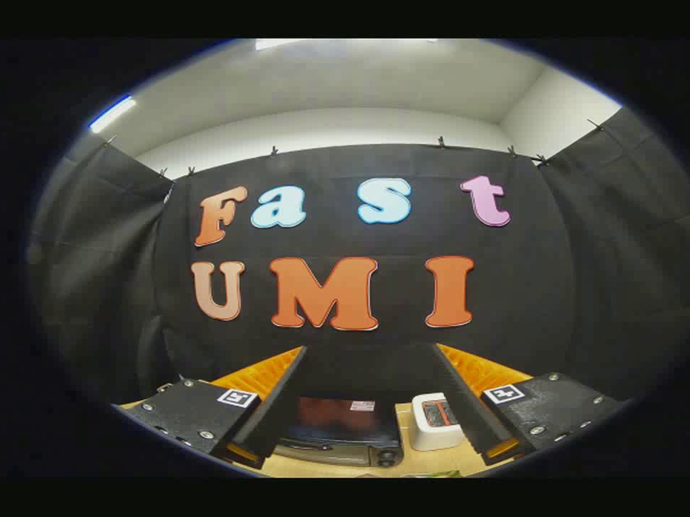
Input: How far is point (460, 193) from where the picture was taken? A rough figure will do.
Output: 75 centimetres.
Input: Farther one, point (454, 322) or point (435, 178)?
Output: Point (435, 178).
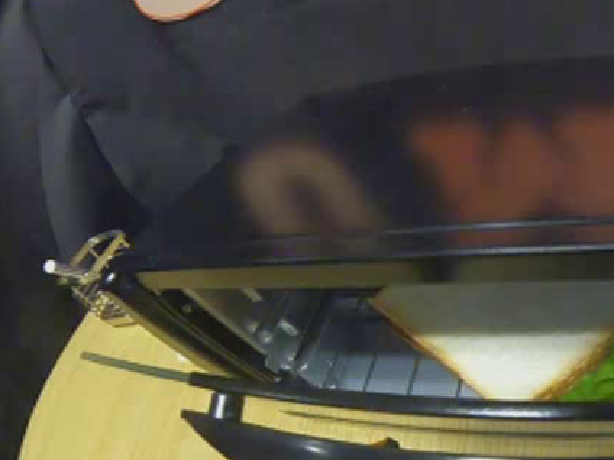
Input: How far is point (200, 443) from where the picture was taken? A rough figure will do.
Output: 37 centimetres.
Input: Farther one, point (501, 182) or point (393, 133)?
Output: Point (393, 133).
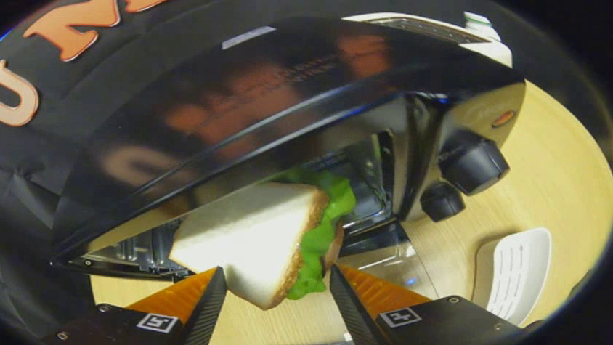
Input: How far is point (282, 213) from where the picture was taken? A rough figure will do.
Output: 15 centimetres.
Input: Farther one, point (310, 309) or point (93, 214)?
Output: Point (310, 309).
